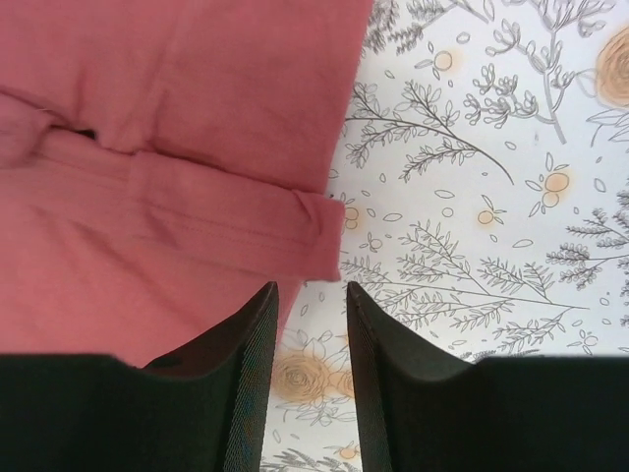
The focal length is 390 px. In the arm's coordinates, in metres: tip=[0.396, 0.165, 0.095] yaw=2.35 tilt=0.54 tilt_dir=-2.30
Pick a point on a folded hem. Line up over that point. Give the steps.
Folded hem: at (296, 231)
Spot straight below the gripper: (317, 241)
Error right in the image ≈ -0.011 m
Error up in the image ≈ 0.006 m
Image right, in the arm's axes = (cos(yaw), sin(yaw)) = (cos(2.35), sin(2.35)) = (-0.703, 0.711)
Image up, in the arm's axes = (-sin(yaw), cos(yaw)) = (-0.711, -0.703)
Move = error right × image right + error up × image up = -0.011 × (-0.703, 0.711) + 0.006 × (-0.711, -0.703) = (0.003, -0.012) m
Target = tip + move = (0.396, 0.165) + (0.003, -0.012) = (0.399, 0.153) m
Distance to move = √(0.003² + (-0.012)²) = 0.012 m
Already lined up (within 0.02 m)? 0.012 < 0.02, so yes
